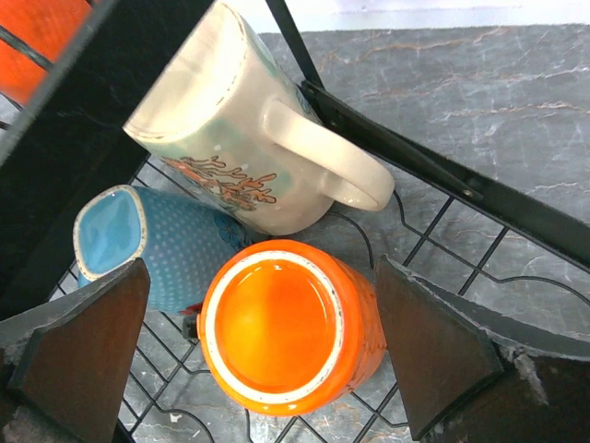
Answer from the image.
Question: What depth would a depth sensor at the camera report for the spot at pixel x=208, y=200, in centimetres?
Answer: 34.7 centimeters

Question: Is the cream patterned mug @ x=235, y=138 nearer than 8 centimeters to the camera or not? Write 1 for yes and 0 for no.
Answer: 0

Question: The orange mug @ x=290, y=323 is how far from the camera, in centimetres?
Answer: 18.6 centimeters

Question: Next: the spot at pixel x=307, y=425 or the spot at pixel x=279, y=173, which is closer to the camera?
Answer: The spot at pixel x=279, y=173

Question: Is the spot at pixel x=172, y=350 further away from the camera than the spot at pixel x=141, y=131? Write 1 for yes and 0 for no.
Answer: 1

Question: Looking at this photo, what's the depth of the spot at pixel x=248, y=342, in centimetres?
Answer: 19.0 centimeters

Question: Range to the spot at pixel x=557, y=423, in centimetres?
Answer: 6.3 centimeters

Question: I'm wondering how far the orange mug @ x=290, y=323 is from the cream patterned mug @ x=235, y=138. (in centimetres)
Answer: 8.8 centimeters

